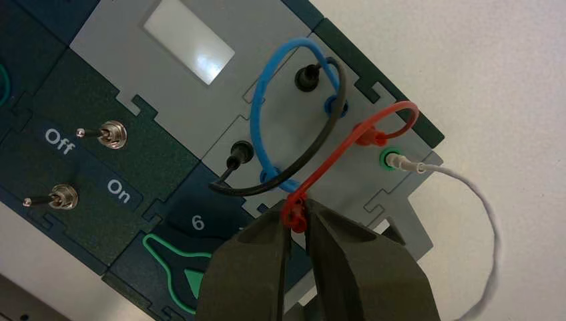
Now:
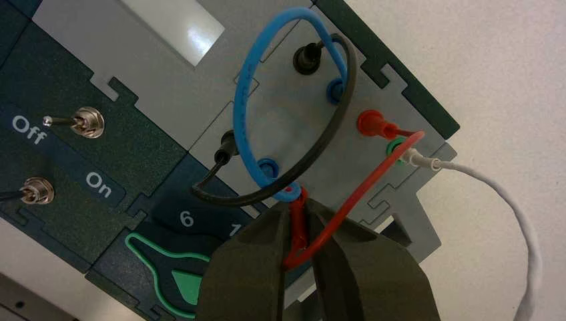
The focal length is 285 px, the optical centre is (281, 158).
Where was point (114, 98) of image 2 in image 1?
[136, 113]
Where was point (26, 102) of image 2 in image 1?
[59, 117]
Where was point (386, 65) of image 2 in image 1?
[377, 83]
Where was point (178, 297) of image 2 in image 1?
[190, 296]
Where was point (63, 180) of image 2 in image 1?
[87, 187]
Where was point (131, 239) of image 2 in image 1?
[148, 240]
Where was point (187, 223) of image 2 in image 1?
[199, 227]
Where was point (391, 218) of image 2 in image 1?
[386, 222]
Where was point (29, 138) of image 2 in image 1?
[58, 148]
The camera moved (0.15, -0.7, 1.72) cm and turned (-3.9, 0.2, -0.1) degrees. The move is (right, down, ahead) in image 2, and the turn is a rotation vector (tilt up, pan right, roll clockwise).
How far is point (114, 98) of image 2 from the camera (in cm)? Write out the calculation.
In image 1: (136, 113)
Lens distortion: small
Corrected for the turn = (136, 113) rotated by (3.9, -0.2, 0.1) degrees = (133, 93)
Shift in x = 133 - 114 = 19 px
Pixels from centre = 133 - 281 = -148 px
Depth = (focal length * move right - pixels from centre * move ahead) / shift = (285 * 0.15 - (-148) * 1.72) / 19 = (42.75 - (-254.56)) / 19 = 297.31 / 19 = 15.6 cm
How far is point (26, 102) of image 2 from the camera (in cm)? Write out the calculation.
In image 1: (59, 117)
Lens distortion: small
Corrected for the turn = (59, 117) rotated by (3.9, -0.2, 0.1) degrees = (55, 96)
Shift in x = 55 - 26 = 29 px
Pixels from centre = 55 - 281 = -226 px
Depth = (focal length * move right - pixels from centre * move ahead) / shift = (285 * 0.15 - (-226) * 1.72) / 29 = (42.75 - (-388.72)) / 29 = 431.47 / 29 = 14.9 cm
